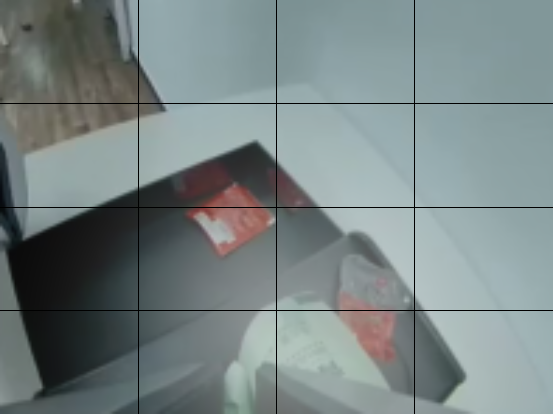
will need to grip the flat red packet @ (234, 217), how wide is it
The real-world width of the flat red packet @ (234, 217) is close to 6.5 cm.
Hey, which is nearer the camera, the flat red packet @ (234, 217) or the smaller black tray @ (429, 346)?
From the camera's viewpoint, the closer of the flat red packet @ (234, 217) and the smaller black tray @ (429, 346) is the smaller black tray.
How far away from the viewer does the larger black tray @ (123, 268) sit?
From the viewpoint of this photo, the larger black tray @ (123, 268) is 24.1 cm away.
